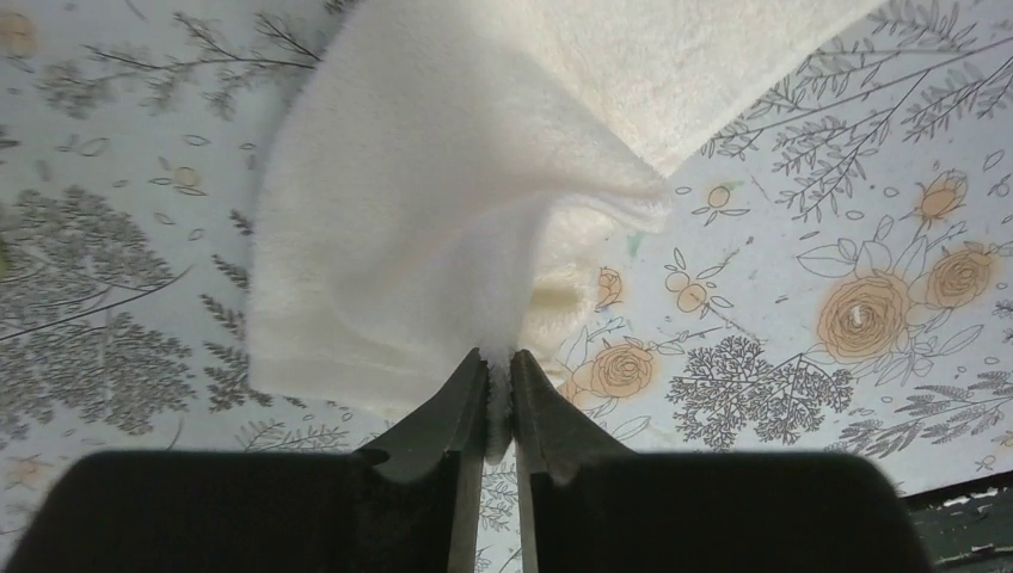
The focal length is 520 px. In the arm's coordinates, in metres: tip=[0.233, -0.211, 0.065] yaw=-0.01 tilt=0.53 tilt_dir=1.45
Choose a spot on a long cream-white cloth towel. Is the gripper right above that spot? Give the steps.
Long cream-white cloth towel: pixel (497, 119)
Going straight down, the gripper lands at: (492, 289)
Gap right in the picture ≈ 0.001 m
Gap up in the picture ≈ 0.065 m
Picture right, in the arm's axes = (cos(yaw), sin(yaw)) = (cos(-0.01), sin(-0.01)) = (1.000, -0.010)
Picture up, in the arm's axes = (-sin(yaw), cos(yaw)) = (0.010, 1.000)
Move = gap right × picture right + gap up × picture up = 0.001 × (1.000, -0.010) + 0.065 × (0.010, 1.000) = (0.002, 0.065) m
Goal = tip + move = (0.233, -0.211) + (0.002, 0.065) = (0.235, -0.146) m
Distance to move = √(0.002² + 0.065²) = 0.065 m
Lined up (within 0.02 m)? 0.065 ≥ 0.02, so no
